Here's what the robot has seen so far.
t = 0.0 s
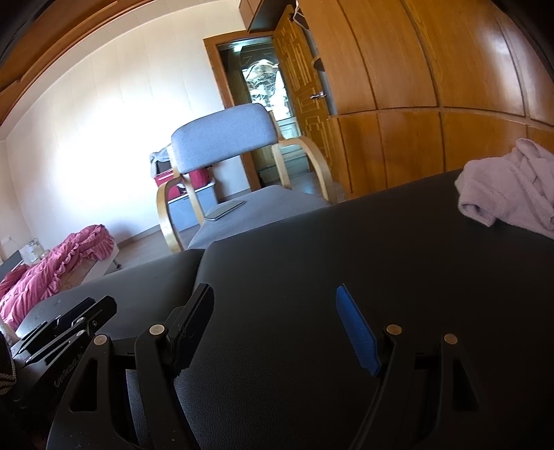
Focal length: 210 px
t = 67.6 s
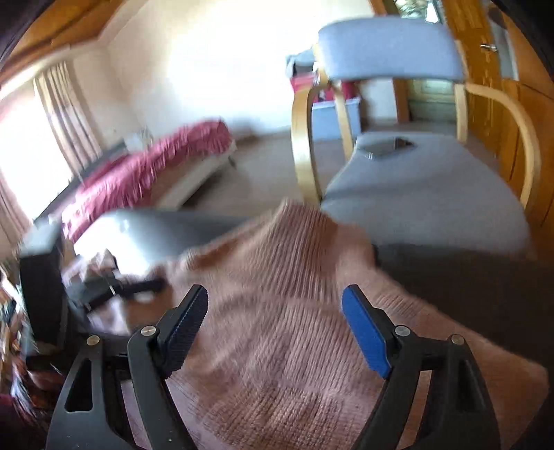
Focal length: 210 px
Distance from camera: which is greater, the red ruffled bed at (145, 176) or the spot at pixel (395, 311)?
red ruffled bed at (145, 176)
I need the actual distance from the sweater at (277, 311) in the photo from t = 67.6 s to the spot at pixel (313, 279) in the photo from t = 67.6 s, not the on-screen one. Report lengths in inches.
1.5
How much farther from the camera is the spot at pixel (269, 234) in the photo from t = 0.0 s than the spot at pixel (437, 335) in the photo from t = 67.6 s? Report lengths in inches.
10.7
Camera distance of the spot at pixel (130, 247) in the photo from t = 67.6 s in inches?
13.5
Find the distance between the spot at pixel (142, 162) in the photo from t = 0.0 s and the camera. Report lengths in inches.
82.7
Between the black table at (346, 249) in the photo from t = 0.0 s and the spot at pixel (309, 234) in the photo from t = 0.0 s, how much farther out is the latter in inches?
2.3
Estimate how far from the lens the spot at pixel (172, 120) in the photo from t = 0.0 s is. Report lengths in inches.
80.1
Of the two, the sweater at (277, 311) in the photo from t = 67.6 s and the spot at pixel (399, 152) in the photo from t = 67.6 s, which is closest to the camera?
sweater at (277, 311) in the photo from t = 67.6 s
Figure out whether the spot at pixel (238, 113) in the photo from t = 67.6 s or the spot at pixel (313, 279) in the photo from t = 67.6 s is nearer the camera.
spot at pixel (313, 279) in the photo from t = 67.6 s
